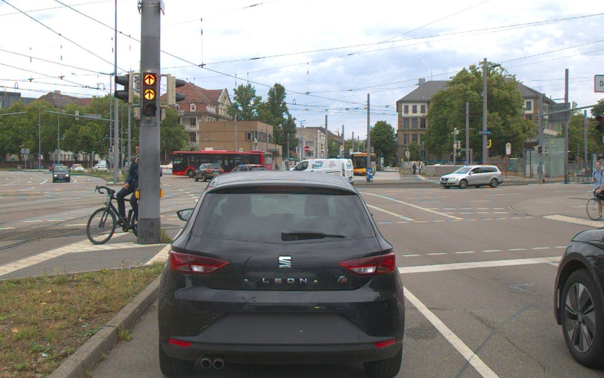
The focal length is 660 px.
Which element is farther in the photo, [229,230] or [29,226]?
[29,226]

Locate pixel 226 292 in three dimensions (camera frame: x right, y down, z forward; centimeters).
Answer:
(-48, 61, 419)

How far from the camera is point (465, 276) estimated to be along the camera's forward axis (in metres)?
9.55

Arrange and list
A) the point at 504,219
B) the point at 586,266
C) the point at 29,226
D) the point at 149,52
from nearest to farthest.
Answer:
1. the point at 586,266
2. the point at 149,52
3. the point at 29,226
4. the point at 504,219

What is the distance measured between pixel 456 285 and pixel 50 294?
5.03m

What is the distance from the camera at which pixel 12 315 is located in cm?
632

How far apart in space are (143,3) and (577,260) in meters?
9.78

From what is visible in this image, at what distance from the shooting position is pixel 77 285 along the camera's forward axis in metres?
7.83

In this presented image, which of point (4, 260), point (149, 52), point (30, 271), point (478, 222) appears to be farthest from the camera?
point (478, 222)

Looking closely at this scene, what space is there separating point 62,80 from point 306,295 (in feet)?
98.2

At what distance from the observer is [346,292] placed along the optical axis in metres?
4.32

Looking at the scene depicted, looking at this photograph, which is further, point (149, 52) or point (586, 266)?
point (149, 52)

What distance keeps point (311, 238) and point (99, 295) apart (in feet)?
11.3

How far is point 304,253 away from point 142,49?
9423 mm

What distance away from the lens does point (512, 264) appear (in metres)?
11.1

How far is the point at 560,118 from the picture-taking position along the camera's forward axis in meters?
53.2

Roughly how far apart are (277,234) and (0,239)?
12051mm

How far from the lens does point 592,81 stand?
2018cm

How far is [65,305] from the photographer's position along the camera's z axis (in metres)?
6.65

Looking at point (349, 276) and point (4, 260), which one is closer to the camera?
point (349, 276)

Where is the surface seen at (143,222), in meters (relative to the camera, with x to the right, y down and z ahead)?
(-3.06, 0.62, 12.81)

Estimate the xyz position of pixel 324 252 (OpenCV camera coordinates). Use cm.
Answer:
(14, 38, 424)

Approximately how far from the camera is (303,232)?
429 centimetres
